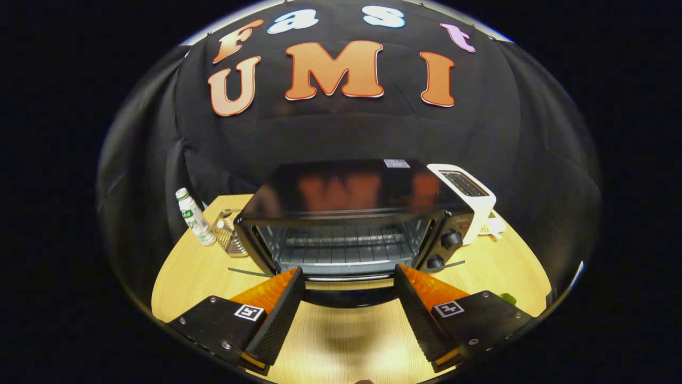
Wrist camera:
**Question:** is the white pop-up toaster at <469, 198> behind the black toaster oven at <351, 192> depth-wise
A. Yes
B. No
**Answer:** A. Yes

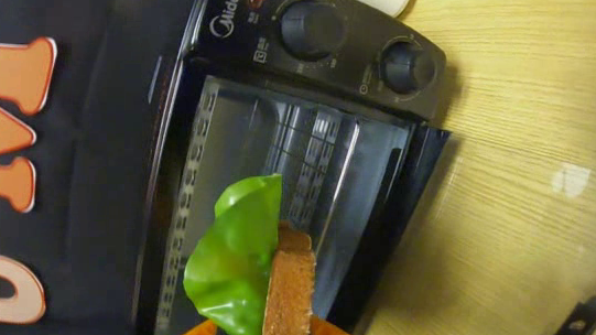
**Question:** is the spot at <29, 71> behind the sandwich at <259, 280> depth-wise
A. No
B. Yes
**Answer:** B. Yes

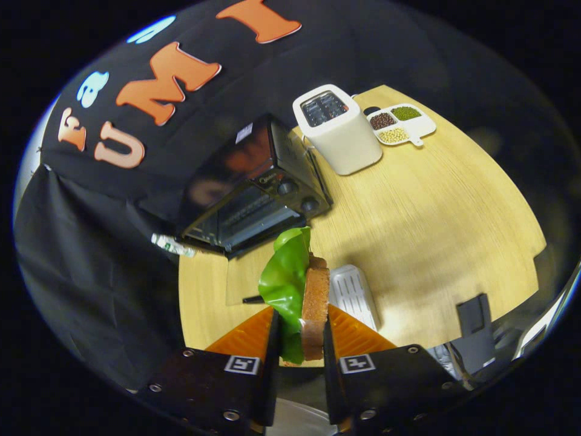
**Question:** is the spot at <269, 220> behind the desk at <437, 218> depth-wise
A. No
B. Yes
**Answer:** B. Yes

